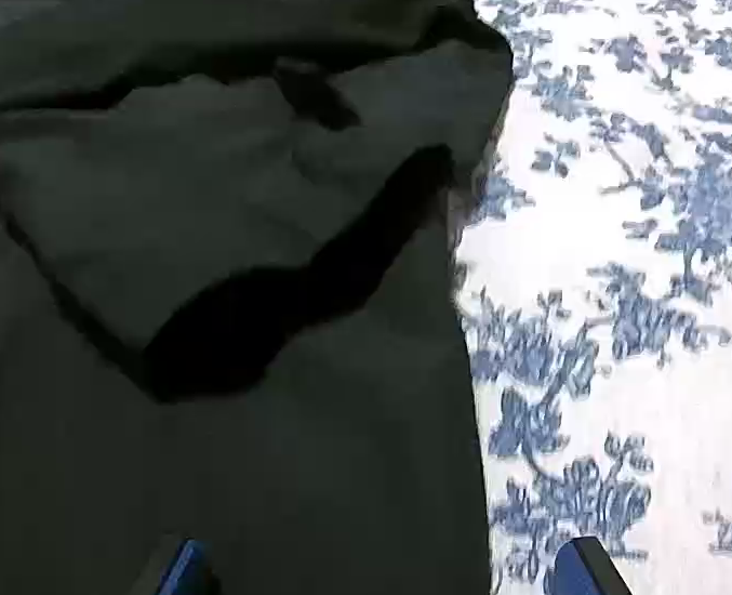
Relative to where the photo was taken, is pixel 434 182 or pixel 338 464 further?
pixel 434 182

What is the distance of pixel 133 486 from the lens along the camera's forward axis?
137 mm

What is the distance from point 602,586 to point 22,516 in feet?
0.40

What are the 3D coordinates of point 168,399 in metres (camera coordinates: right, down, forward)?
(-0.047, 0.024, 0.154)

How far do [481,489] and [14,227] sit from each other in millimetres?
170

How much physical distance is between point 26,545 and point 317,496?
0.07 metres

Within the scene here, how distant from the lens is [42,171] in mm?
208

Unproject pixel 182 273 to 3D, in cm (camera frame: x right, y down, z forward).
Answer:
(-4.6, -0.7, 16.4)

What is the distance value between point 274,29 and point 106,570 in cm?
24.5

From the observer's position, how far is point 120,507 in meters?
0.13

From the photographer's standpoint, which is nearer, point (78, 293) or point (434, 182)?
point (78, 293)

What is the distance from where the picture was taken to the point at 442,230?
19.5 cm

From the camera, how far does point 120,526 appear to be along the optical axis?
0.13 m

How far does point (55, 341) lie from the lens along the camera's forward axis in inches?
6.62

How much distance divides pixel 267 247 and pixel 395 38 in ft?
0.53

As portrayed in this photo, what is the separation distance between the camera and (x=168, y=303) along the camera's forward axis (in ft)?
0.51

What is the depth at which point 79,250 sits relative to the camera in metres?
0.18

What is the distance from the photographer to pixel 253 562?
125mm

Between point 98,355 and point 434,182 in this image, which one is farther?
point 434,182

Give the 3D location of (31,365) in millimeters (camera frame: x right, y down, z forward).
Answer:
(-89, 16, 162)
